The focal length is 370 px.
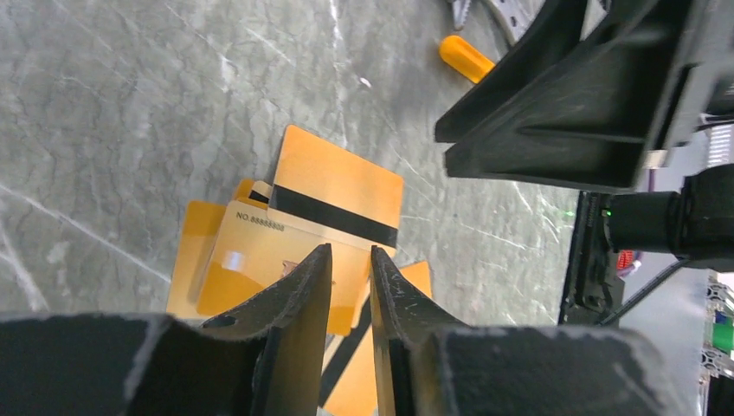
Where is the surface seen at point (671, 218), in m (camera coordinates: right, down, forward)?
(0.284, 0.008, 0.344)

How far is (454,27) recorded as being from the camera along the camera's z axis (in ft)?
0.90

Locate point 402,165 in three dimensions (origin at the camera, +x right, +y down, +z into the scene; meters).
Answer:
(0.024, -0.030, 0.247)

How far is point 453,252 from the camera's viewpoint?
27.6 cm

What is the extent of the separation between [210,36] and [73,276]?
0.12 m

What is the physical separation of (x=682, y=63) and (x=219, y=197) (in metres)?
0.20

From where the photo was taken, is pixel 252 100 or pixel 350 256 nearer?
pixel 252 100

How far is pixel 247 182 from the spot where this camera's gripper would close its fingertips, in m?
0.07

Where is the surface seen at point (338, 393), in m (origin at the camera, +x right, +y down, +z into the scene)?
(-0.016, 0.107, 0.216)

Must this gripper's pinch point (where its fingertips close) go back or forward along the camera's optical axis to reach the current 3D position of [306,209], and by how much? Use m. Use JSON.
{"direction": "forward", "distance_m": 0.051}

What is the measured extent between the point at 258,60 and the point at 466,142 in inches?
4.44

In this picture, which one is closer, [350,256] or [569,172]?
[569,172]

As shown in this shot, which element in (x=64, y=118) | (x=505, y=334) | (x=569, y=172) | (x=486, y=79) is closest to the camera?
(x=505, y=334)

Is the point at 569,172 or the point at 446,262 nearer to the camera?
the point at 569,172

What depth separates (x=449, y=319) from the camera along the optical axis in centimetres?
7.9

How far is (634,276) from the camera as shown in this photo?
0.47 metres

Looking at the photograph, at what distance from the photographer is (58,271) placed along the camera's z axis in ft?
0.47

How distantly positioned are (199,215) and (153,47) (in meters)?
0.08

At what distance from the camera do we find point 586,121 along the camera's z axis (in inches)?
6.31

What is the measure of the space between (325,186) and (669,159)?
16.4 centimetres

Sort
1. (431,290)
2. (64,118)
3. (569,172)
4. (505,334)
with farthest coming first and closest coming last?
(431,290) > (569,172) > (64,118) > (505,334)

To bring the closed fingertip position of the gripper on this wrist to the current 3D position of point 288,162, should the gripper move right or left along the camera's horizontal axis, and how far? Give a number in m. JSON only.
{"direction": "left", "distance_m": 0.035}

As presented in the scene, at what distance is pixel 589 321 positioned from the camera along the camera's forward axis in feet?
1.29

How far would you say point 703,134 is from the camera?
2.165 ft

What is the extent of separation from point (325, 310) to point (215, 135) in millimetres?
102

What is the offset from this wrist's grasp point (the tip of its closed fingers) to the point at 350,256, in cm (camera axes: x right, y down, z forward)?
(-0.3, 0.9, 6.4)

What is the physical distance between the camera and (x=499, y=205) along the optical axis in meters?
0.31
